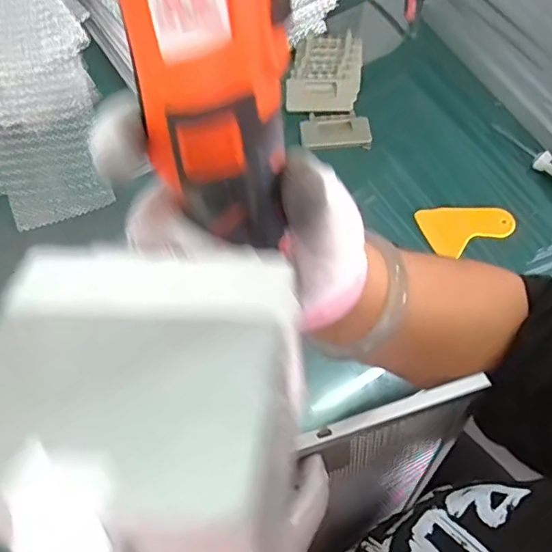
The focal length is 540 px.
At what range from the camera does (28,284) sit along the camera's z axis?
11.9cm

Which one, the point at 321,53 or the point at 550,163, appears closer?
the point at 550,163

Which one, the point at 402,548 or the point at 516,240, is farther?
the point at 516,240

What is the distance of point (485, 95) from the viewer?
0.72m

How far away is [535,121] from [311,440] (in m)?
0.52

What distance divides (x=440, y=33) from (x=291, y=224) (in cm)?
68.3

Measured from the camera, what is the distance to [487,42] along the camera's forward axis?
671 mm

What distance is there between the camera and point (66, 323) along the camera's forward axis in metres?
0.11

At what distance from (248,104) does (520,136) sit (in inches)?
25.28

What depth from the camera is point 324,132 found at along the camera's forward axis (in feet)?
2.21

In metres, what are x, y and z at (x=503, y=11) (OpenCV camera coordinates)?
(0.268, -0.311, 0.635)

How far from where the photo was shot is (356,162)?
101.6 cm

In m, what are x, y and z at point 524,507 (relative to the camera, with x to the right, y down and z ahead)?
(0.121, 0.113, 0.263)

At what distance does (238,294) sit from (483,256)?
773 millimetres

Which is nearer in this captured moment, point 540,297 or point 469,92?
point 540,297

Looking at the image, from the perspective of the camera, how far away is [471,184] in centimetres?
81.5

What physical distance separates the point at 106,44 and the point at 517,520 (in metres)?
0.69

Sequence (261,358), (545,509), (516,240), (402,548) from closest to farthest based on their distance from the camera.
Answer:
1. (261,358)
2. (545,509)
3. (402,548)
4. (516,240)

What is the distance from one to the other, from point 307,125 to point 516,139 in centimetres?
27.2

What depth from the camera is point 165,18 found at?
12.8 centimetres

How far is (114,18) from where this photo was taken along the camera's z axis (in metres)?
0.68

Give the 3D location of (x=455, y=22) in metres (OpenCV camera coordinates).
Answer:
(0.232, -0.328, 0.699)

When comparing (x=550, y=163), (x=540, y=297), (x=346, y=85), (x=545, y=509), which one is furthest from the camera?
(x=346, y=85)
